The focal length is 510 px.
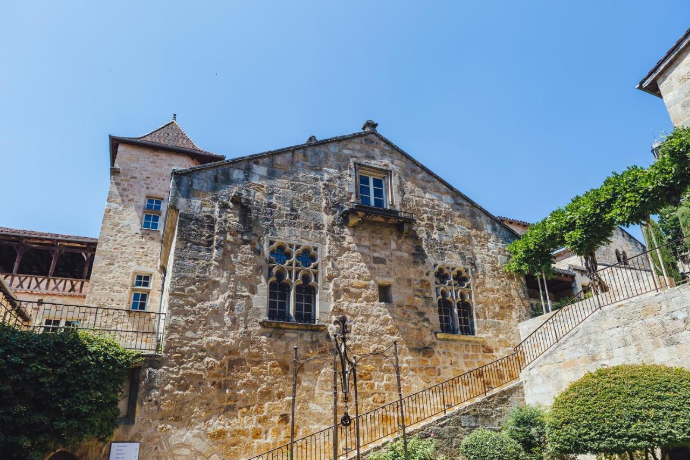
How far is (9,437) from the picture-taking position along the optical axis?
845cm

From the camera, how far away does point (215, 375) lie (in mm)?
10891

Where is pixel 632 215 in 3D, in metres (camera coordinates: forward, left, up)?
(13.45, -7.59, 0.39)

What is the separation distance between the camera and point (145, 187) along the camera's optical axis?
65.3 feet

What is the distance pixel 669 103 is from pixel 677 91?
349 millimetres

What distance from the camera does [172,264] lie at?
37.8 feet

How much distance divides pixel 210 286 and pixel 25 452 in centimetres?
456

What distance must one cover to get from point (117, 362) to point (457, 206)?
10.6m

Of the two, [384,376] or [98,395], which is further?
[384,376]

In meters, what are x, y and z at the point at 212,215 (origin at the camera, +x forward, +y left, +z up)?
(12.40, 3.23, 0.34)

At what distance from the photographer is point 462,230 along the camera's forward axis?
1573 centimetres

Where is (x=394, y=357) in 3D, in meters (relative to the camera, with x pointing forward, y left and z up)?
(12.80, -1.24, -3.20)

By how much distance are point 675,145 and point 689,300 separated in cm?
459

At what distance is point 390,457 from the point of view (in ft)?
32.6

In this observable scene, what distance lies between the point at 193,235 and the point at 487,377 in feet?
28.1

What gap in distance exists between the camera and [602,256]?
82.3ft

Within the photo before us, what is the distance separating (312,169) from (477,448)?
320 inches

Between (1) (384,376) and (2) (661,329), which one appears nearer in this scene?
(2) (661,329)

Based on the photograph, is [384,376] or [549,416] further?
[384,376]

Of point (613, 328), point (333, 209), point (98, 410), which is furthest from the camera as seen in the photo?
point (333, 209)

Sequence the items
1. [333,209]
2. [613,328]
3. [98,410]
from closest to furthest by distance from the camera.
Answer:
1. [98,410]
2. [613,328]
3. [333,209]

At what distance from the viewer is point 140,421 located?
9.95 meters

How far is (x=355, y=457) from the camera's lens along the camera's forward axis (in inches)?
396
